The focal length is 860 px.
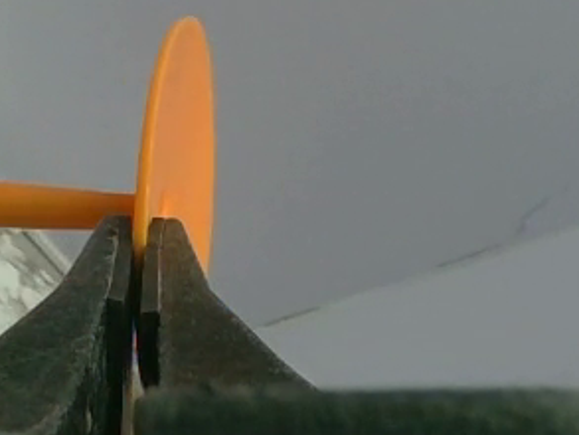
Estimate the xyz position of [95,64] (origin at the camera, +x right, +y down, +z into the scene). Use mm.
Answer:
(-162, -127, 694)

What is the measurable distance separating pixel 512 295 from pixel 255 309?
25.1 cm

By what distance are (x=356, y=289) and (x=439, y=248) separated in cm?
9.1

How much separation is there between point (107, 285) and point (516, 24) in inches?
22.78

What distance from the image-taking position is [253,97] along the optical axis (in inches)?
27.57

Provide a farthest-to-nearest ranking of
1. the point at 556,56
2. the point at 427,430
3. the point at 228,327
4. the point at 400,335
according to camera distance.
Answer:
1. the point at 400,335
2. the point at 556,56
3. the point at 228,327
4. the point at 427,430

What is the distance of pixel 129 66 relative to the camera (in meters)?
0.691

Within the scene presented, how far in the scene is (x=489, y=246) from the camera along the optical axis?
77.3 cm

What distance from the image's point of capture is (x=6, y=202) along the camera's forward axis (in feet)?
0.516

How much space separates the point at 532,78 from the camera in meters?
0.662

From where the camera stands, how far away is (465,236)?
0.770 metres

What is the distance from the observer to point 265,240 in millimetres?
800

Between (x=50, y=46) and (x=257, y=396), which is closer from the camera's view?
(x=257, y=396)

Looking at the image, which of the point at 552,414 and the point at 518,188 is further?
the point at 518,188

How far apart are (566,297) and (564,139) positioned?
0.122 meters

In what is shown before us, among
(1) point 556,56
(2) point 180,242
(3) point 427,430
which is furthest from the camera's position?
(1) point 556,56

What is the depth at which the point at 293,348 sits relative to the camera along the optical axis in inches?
32.88

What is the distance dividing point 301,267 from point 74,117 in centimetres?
25.3

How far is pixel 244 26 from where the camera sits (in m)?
0.657

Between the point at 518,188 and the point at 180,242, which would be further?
the point at 518,188

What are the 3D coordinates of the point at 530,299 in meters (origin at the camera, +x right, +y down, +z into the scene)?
(0.188, 0.063, 0.721)

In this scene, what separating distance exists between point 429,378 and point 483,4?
297 mm

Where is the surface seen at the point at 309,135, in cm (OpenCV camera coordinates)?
(1.5, -6.9, 71.9)
